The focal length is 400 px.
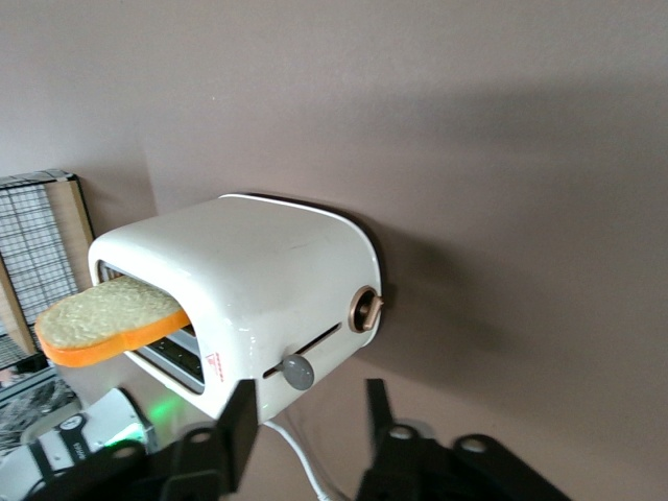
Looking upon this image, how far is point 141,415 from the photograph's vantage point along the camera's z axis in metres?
0.942

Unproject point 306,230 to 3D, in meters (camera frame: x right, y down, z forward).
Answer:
(-0.026, -0.017, 0.326)

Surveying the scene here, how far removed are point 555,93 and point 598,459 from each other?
260 mm

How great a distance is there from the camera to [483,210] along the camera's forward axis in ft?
0.947

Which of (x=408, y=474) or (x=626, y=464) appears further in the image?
(x=626, y=464)

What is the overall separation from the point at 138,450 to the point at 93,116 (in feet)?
2.197

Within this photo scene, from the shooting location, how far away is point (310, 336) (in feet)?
0.931

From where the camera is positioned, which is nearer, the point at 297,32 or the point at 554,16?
the point at 554,16

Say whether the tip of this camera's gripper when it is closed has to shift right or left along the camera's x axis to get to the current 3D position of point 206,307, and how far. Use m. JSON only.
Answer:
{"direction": "left", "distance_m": 0.073}

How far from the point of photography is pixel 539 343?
293 mm

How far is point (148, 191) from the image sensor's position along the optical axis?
0.583m

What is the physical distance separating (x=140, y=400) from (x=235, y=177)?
0.727 meters

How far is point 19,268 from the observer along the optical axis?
2.675 ft

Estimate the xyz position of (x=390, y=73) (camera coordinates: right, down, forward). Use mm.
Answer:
(39, -134, 301)

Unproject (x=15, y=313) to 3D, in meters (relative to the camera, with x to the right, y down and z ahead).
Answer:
(-0.563, 0.109, 0.692)

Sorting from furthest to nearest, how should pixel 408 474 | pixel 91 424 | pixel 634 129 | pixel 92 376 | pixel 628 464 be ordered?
1. pixel 92 376
2. pixel 91 424
3. pixel 628 464
4. pixel 634 129
5. pixel 408 474

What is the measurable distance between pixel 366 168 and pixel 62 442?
3.056ft

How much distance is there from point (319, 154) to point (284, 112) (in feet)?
0.183

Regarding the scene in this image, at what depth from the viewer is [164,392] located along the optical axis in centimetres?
81.0

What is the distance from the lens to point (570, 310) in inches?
10.72

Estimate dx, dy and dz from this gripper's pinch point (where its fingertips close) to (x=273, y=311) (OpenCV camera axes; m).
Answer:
(-0.032, -0.014, 0.105)

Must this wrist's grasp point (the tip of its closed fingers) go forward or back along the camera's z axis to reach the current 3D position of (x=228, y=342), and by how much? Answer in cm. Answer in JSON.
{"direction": "forward", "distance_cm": 9.4}

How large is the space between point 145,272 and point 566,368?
1.021 ft

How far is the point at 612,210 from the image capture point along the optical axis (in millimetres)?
240

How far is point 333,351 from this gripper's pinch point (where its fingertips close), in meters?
0.161

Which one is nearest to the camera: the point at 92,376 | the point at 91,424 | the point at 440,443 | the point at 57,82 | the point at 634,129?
the point at 634,129

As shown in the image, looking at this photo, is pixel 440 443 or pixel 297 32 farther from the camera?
pixel 440 443
